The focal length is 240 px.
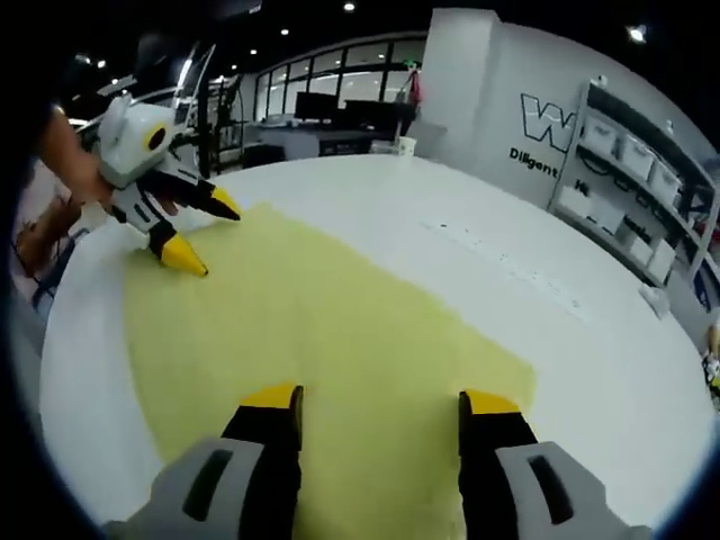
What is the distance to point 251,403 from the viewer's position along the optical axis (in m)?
0.08

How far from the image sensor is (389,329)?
16.6cm

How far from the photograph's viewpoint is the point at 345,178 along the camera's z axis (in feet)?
1.53

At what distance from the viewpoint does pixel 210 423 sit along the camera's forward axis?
9.2 centimetres

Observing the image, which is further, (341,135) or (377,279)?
(341,135)

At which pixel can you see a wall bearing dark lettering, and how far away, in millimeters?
(540, 124), 1472 millimeters

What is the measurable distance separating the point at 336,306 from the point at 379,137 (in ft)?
8.01

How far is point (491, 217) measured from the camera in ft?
1.38

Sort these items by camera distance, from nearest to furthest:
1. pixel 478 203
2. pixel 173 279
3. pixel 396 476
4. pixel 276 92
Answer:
pixel 396 476 < pixel 173 279 < pixel 478 203 < pixel 276 92

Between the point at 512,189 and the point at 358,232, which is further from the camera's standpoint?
the point at 512,189

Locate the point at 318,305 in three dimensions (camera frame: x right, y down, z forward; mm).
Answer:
(-40, 18, 173)

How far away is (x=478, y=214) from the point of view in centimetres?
42.0

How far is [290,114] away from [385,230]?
3.75m

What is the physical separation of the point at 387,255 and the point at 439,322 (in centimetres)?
9.7

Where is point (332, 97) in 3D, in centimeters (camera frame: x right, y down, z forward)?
(-48.4, -217.4, 216.3)

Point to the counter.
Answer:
[540,259]

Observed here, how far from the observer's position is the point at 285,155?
6.718ft

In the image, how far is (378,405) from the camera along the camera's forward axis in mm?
120

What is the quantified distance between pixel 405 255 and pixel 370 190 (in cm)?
22.0

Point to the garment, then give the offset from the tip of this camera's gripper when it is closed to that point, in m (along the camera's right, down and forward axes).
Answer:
[315, 326], offset (-0.051, -0.024, 0.030)
